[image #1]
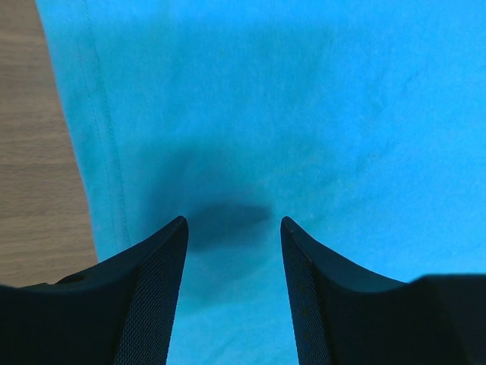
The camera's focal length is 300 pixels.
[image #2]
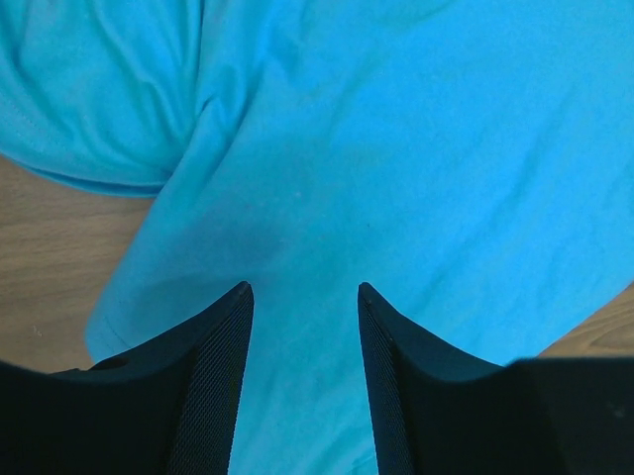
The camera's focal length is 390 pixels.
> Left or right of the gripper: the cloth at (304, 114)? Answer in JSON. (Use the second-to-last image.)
{"estimate": "right"}
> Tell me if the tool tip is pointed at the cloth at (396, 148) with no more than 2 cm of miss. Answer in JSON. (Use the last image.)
{"estimate": false}
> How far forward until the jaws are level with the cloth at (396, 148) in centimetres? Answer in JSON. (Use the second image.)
{"estimate_cm": 8.7}
